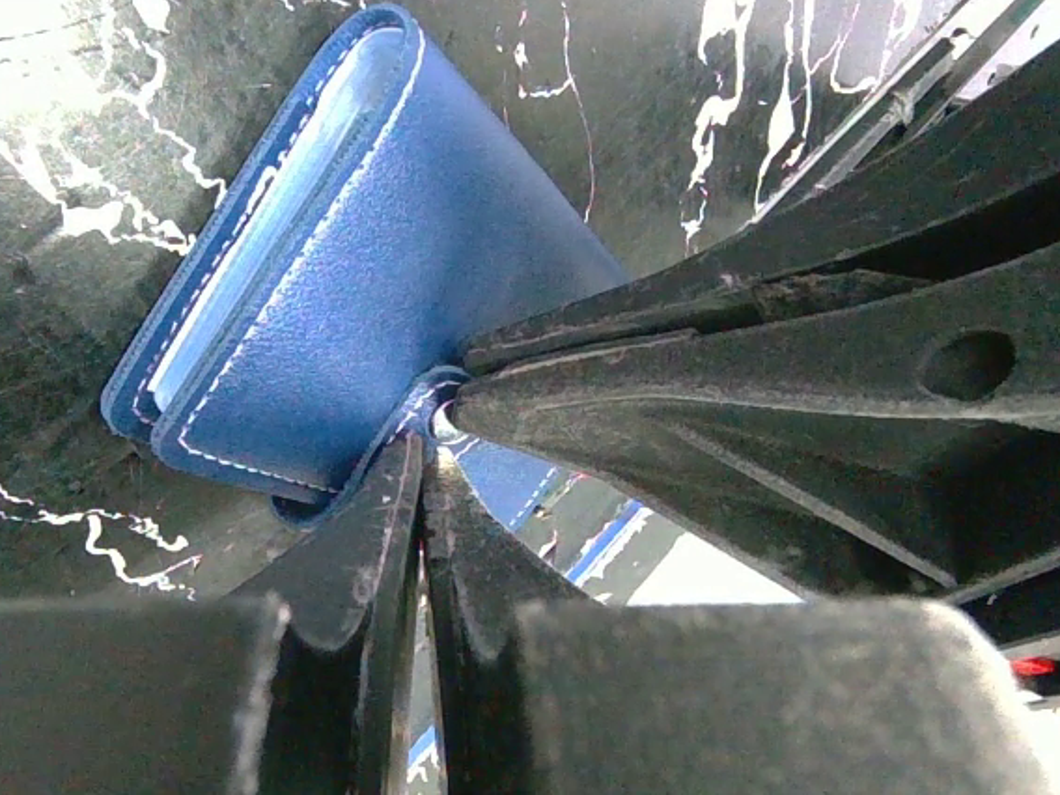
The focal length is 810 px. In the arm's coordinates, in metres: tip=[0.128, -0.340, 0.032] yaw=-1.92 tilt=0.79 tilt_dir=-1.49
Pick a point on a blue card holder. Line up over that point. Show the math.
Blue card holder: at (394, 236)
Where the gripper would land: (350, 404)
Error right in the image ~ 0.000 m
Error up in the image ~ 0.041 m
Image right, in the arm's axes = (cos(yaw), sin(yaw)) = (cos(-1.92), sin(-1.92)) = (-0.342, -0.940)
Image up, in the arm's axes = (-sin(yaw), cos(yaw)) = (0.940, -0.342)
Move = error right * image right + error up * image up = 0.000 * (-0.342, -0.940) + 0.041 * (0.940, -0.342) = (0.039, -0.014) m
New position = tip + move = (0.128, -0.340) + (0.039, -0.014) = (0.167, -0.354) m
Length of the move = sqrt(0.039**2 + (-0.014)**2) = 0.041 m
Already lined up (within 0.02 m)? 0.041 >= 0.02, so no
